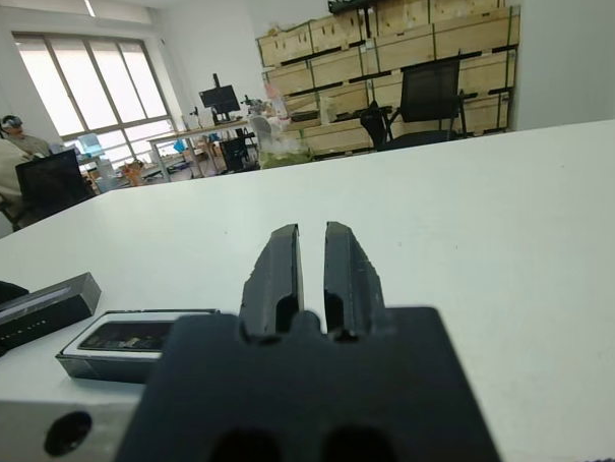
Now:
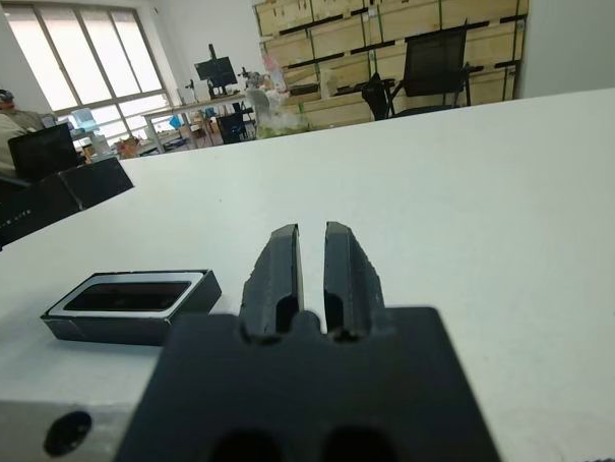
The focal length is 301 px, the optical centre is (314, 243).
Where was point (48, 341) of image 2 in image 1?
[62, 379]
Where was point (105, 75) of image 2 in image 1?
[112, 102]
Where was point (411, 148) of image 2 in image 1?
[408, 181]
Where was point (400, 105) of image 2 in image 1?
[397, 130]
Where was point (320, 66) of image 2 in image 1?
[320, 94]
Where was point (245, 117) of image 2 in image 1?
[247, 141]
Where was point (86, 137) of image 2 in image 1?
[92, 162]
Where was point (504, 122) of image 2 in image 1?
[497, 155]
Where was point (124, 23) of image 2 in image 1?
[131, 54]
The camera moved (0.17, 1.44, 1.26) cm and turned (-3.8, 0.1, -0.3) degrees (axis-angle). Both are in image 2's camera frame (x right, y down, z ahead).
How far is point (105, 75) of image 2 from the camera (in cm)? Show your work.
Match in image 1: (112, 102)
Lens distortion: small
With the camera's turn undone = (112, 102) rotated by (3.8, -0.1, 0.3) degrees = (105, 76)
Disparity in y = 76 - 75 = 1 px, too small to triangulate
Depth by eye ≈ 384.4 cm
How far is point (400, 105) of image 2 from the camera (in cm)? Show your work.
Match in image 1: (397, 130)
Lens distortion: small
With the camera's turn undone = (397, 130) rotated by (3.8, -0.1, 0.3) degrees = (399, 107)
Disparity in y = 107 - 105 = 2 px, too small to triangulate
Depth by eye ≈ 237.7 cm
